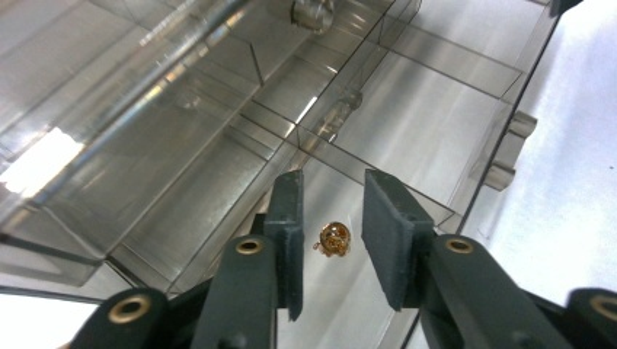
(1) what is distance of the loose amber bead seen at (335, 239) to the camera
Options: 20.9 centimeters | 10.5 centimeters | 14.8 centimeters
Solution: 10.5 centimeters
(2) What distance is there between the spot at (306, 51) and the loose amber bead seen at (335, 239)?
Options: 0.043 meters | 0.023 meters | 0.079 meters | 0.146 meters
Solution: 0.146 meters
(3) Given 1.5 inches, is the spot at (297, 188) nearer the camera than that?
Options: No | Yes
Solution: No
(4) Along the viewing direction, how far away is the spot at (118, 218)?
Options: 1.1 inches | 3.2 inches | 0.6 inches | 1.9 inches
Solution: 3.2 inches
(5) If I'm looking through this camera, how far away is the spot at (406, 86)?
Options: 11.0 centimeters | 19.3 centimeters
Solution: 19.3 centimeters
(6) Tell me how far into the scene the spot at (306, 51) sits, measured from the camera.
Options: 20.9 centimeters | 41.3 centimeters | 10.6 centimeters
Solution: 20.9 centimeters
